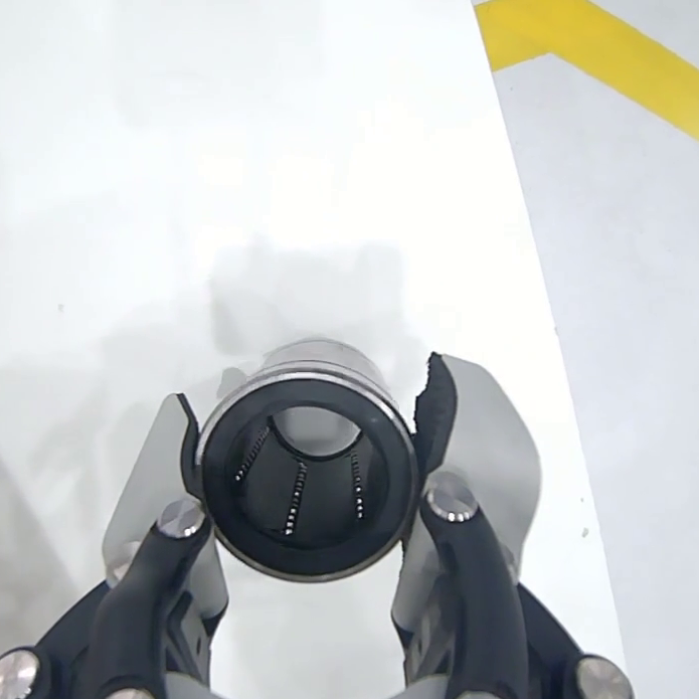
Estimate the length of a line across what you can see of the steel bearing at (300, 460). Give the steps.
True size: about 5.1 cm
Edge pixels: (253, 375), (362, 569)
Apparent size = sqrt((362 - 253)^2 + (569 - 375)^2) = 223 px
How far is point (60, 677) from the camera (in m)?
0.075
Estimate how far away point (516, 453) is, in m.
0.092
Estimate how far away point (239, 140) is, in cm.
15.8
